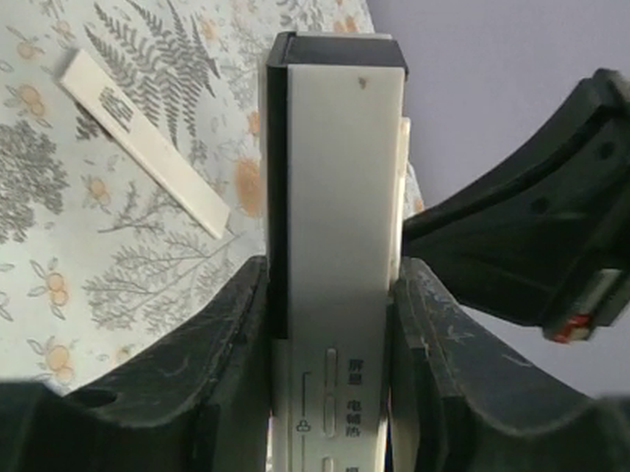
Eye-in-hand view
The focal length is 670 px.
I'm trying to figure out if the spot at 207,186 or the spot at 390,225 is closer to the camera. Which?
The spot at 390,225
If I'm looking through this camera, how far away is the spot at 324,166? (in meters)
Roughly 0.108 m
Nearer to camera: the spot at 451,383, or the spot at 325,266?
The spot at 451,383
